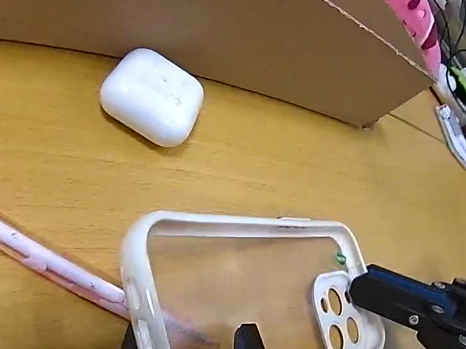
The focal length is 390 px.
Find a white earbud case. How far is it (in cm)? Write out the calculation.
Position in the image: (152, 97)
Edges: (111, 70), (195, 124)
Size in pixels = √((195 - 111)² + (124 - 70)²) = 100 px
Real size ≈ 4.3 cm
Distance = focal length · real size / size in pixels = 390 · 4.3 / 100 = 16.8 cm
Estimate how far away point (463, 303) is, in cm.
18.5
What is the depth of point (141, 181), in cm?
15.9
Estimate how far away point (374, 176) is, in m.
0.278
